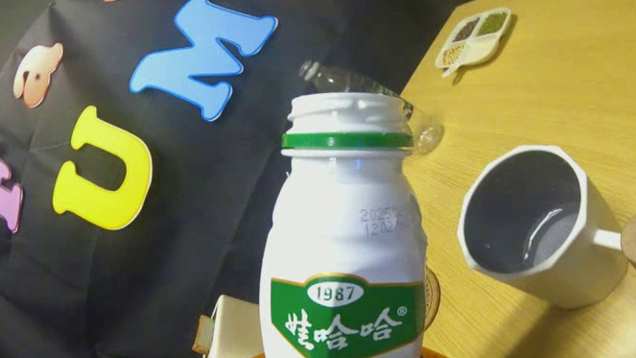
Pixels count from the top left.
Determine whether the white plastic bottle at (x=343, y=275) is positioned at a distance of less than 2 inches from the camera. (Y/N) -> N.
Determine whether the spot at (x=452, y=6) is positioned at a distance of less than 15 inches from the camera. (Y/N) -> N.
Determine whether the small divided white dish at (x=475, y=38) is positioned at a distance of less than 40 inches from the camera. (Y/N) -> Y.
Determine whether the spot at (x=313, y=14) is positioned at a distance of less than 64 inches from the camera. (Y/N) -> Y.
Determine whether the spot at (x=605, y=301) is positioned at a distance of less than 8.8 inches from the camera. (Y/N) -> Y.
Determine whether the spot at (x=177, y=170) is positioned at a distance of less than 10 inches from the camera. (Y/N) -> N.
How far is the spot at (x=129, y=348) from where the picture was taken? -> Somewhere near 25.8 inches.
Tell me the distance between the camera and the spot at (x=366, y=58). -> Roughly 29.0 inches.
